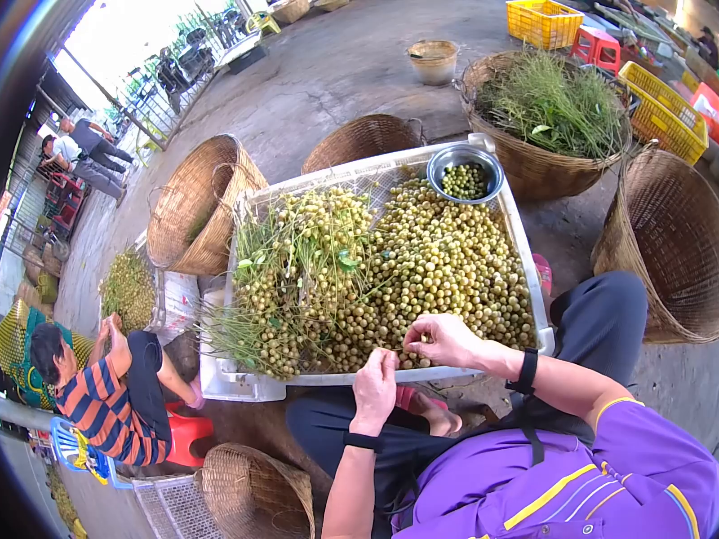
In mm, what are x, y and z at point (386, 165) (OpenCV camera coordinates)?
(71, -291, 736)

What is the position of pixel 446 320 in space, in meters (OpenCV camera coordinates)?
(0.135, 0.079, 0.410)

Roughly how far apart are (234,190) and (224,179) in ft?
1.717

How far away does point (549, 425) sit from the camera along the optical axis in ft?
1.021

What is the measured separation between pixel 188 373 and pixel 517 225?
1461 millimetres

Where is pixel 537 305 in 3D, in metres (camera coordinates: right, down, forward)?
(0.360, 0.076, 0.478)

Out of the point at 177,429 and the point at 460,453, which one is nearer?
the point at 460,453

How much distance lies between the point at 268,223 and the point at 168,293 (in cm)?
81.0

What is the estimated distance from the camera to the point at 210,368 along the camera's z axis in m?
0.940

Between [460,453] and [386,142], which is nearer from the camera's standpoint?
[460,453]

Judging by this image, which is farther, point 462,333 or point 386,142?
point 386,142

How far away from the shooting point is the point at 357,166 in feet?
2.507

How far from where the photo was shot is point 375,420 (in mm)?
372

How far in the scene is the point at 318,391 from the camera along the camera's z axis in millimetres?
631

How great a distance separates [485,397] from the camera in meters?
0.719

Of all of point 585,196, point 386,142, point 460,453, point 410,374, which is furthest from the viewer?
point 386,142

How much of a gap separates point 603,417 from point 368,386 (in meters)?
0.349

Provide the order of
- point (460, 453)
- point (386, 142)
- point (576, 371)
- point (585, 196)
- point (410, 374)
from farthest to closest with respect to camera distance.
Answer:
point (386, 142) > point (585, 196) > point (410, 374) > point (460, 453) > point (576, 371)

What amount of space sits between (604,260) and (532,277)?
338 millimetres

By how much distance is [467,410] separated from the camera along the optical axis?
73.4cm

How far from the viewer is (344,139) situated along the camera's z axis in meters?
1.115

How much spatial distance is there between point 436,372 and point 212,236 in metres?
0.775

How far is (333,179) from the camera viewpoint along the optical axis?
0.769 meters
